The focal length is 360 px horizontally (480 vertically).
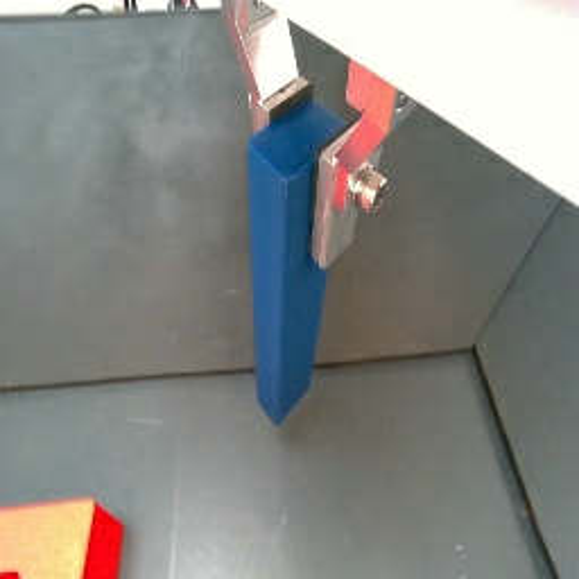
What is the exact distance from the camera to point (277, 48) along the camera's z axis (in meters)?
0.130

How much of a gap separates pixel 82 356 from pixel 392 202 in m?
0.266

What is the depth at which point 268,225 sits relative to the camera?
0.139 metres

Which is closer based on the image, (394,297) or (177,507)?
(177,507)

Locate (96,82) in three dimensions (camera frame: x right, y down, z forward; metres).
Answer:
(-0.137, -0.115, 0.258)

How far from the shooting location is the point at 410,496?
0.257 m

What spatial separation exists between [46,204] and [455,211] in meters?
0.319

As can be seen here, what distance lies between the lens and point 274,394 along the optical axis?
8.43 inches

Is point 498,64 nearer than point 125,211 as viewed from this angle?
Yes

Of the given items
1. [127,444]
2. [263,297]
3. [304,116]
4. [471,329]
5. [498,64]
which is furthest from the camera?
[471,329]

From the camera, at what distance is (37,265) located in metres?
0.273

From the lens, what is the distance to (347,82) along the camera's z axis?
10.35 inches

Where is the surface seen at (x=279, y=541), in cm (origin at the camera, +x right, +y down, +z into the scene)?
(-0.2, 12.9, 24.3)

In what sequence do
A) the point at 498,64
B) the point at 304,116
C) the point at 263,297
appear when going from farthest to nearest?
the point at 263,297, the point at 304,116, the point at 498,64

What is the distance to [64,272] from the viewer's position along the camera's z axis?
27.5 centimetres

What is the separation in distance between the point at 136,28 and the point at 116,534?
0.266m

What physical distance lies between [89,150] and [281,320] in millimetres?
197

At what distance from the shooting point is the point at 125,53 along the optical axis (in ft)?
0.840

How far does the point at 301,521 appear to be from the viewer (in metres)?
0.249

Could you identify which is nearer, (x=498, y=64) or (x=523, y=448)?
(x=498, y=64)

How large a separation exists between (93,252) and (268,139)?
0.203m

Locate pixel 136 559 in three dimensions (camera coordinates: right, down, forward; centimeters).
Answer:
(-9.9, 13.6, 23.7)

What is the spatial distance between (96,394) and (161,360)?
60 millimetres
